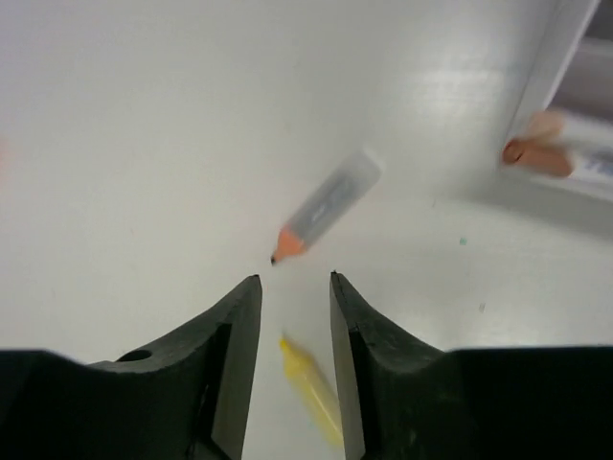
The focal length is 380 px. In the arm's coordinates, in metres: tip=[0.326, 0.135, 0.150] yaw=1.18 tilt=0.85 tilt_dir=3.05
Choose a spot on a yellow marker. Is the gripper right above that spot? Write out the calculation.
Yellow marker: at (303, 374)
Spot straight below the gripper: (357, 247)
Error right in the image ≈ -0.042 m
Error up in the image ≈ -0.096 m
Image right, in the arm's axes = (cos(yaw), sin(yaw)) = (cos(1.18), sin(1.18)) = (0.381, 0.925)
Image up, in the arm's axes = (-sin(yaw), cos(yaw)) = (-0.925, 0.381)
Move = error right × image right + error up × image up = -0.042 × (0.381, 0.925) + (-0.096) × (-0.925, 0.381) = (0.073, -0.075) m
Goal = tip + move = (0.326, 0.135) + (0.073, -0.075) = (0.399, 0.060) m
Length of the move = √(0.073² + (-0.075)²) = 0.105 m
Lined up (within 0.02 m)? 0.105 ≥ 0.02, so no
